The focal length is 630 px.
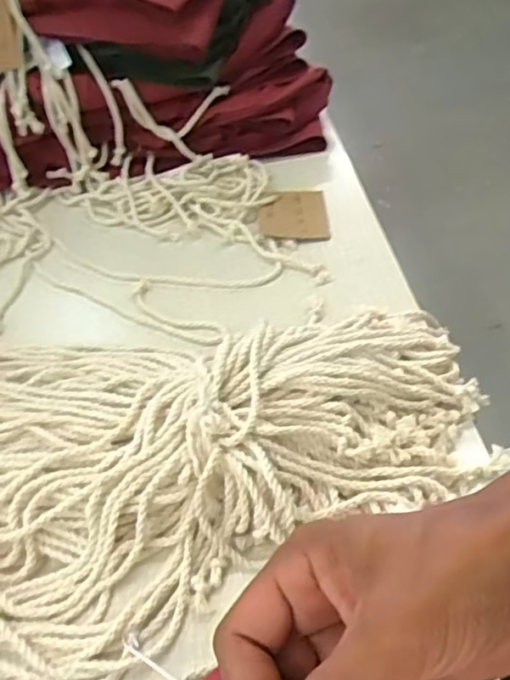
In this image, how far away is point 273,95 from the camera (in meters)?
0.936

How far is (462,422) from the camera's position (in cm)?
57.5

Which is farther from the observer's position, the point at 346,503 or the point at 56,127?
the point at 56,127

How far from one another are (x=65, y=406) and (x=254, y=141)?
1.707 feet

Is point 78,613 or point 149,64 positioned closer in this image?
point 78,613

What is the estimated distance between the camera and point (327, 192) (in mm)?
885

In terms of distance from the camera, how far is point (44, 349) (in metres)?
0.675

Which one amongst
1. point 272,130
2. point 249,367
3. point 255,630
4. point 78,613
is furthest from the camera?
point 272,130

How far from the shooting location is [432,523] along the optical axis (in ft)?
0.711

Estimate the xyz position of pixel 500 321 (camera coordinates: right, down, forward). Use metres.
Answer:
(0.721, -0.054, 1.855)

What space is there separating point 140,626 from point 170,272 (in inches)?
17.09

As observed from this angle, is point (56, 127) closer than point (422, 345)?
No

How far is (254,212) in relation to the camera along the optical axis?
84.0 centimetres

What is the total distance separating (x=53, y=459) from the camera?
54.7 cm

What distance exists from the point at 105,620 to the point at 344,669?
34.7 cm

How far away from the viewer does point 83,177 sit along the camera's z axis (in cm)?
91.7

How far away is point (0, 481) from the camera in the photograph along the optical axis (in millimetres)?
548

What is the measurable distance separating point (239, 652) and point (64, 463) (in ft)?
1.213

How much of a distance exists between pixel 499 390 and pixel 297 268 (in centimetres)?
132.2

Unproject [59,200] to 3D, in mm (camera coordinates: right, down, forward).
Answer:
(-280, -199, 927)

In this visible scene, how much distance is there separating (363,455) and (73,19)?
2.291 ft

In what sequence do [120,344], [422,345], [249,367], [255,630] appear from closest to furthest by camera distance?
[255,630], [249,367], [422,345], [120,344]

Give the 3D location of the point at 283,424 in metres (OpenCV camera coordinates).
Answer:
(0.024, 0.071, 0.530)
